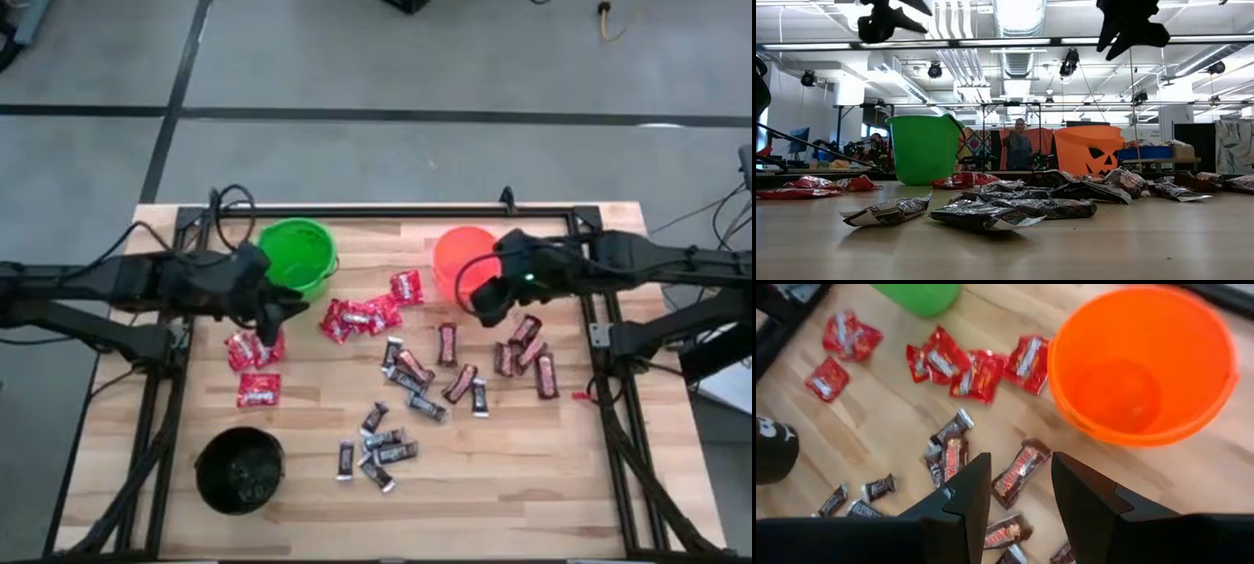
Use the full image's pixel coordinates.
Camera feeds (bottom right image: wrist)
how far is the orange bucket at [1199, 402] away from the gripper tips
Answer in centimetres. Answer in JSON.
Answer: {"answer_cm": 20.6}
